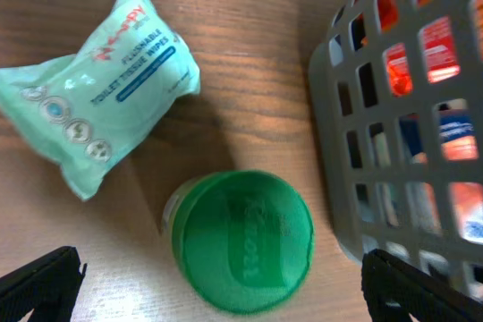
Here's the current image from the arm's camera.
Answer false or true: the green-lidded jar is to the left of the mint-green wipes packet at [85, 102]. Answer: false
After rotating the frame by 180°, which direction from the green-lidded jar, left or right, would you look to find the mint-green wipes packet at [85, 102]? Answer: right
